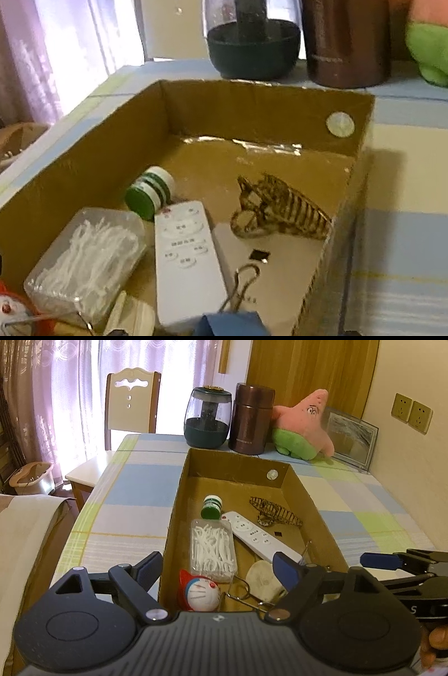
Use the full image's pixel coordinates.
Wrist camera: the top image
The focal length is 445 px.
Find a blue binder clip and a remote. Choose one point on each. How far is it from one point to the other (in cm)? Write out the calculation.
Blue binder clip: at (228, 332), depth ≈ 21.2 cm
Remote: at (184, 266), depth ≈ 26.9 cm
Gap in the image plane ≈ 3.9 cm
Depth gap = 26.9 − 21.2 = 5.7 cm
Straight-line distance = √(gap in the image plane² + depth gap²) = √(3.9² + 5.7²) = 6.9 cm
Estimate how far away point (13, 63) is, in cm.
171.7
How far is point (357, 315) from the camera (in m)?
0.256
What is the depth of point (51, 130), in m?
0.528
